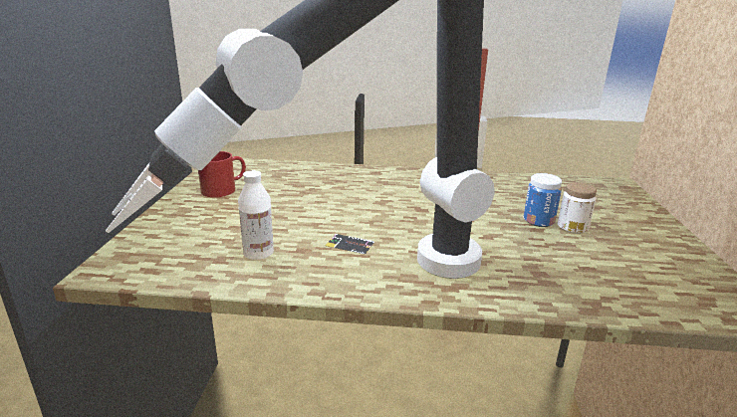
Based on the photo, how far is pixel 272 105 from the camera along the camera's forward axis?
59.7 centimetres

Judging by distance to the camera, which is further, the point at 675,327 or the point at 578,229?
the point at 578,229

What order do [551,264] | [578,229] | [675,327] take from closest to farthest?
[675,327]
[551,264]
[578,229]

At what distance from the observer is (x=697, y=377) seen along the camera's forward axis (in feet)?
3.273

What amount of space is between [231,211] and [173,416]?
29.91 inches

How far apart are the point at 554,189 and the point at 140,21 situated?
40.25 inches

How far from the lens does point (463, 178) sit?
77.7 centimetres

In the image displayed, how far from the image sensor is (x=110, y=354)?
1.101 m

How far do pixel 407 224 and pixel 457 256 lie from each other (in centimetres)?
20.7

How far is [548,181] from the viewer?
3.318 ft

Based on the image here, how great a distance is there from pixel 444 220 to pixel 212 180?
588 millimetres

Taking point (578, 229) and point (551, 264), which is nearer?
point (551, 264)

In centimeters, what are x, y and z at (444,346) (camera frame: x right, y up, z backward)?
(29.8, -54.0, -188.3)

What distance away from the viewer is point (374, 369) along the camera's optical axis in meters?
1.765

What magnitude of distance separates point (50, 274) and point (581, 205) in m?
1.041

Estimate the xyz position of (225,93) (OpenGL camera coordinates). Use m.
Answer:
(-0.174, 0.141, -0.583)

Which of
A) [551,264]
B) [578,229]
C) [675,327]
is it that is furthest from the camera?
[578,229]

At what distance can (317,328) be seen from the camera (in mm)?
1964

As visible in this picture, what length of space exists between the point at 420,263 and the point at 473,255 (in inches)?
3.79

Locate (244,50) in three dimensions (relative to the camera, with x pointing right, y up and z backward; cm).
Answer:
(-14.4, 18.5, -55.6)

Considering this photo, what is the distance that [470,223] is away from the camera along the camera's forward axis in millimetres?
849

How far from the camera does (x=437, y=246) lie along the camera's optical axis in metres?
0.867
